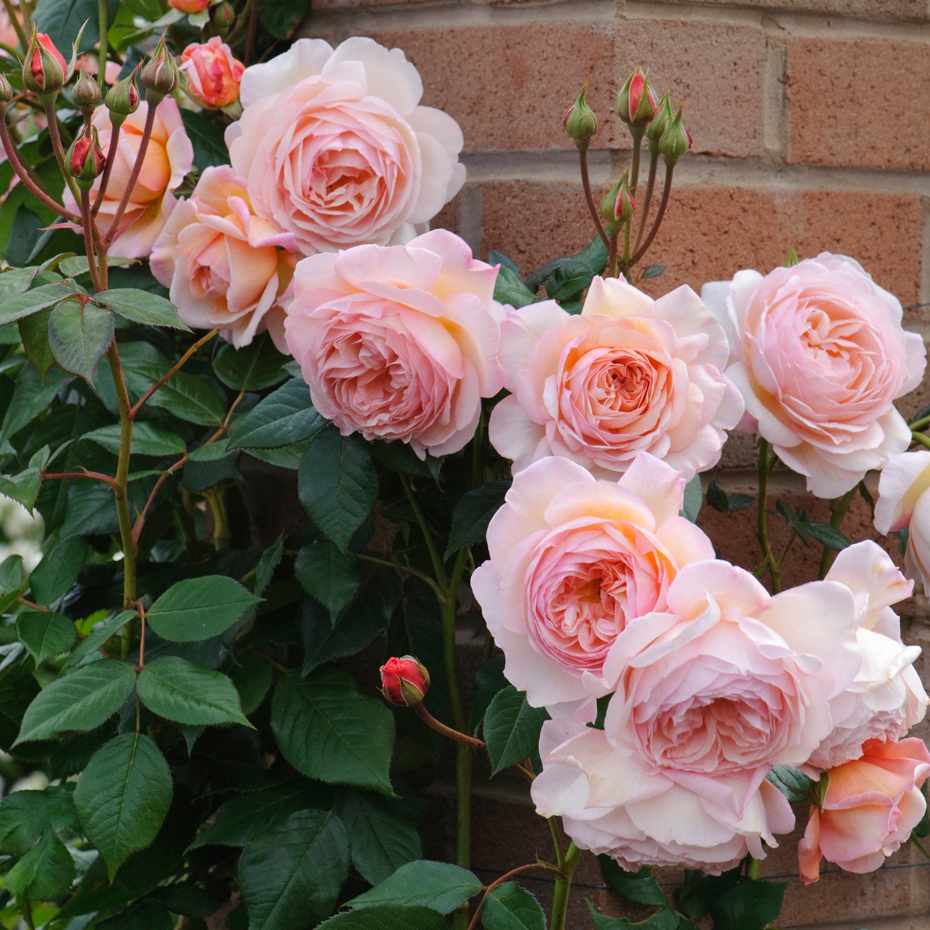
In three-dimensional space, how far apart are the red brick near (x=720, y=230) and the drooping rose flower near (x=655, y=805)? Measure in centimeters.
Answer: The vector from the red brick near (x=720, y=230) to the drooping rose flower near (x=655, y=805) has a length of 34.3cm.
Which one is farther, camera-wise: the red brick near (x=720, y=230) or the pale pink rose near (x=732, y=672)?
Answer: Checking the red brick near (x=720, y=230) against the pale pink rose near (x=732, y=672), the farther from the camera turns out to be the red brick.
How much does the red brick near (x=720, y=230) measure along its longest side? Measure in centimeters.
Answer: In real life, the red brick near (x=720, y=230) is about 23.1cm long.
How wide is the red-tinged stem near (x=133, y=176) from the gripper's point of view? Measure in centimeters.
Answer: For the red-tinged stem near (x=133, y=176), the width is 0.3cm.
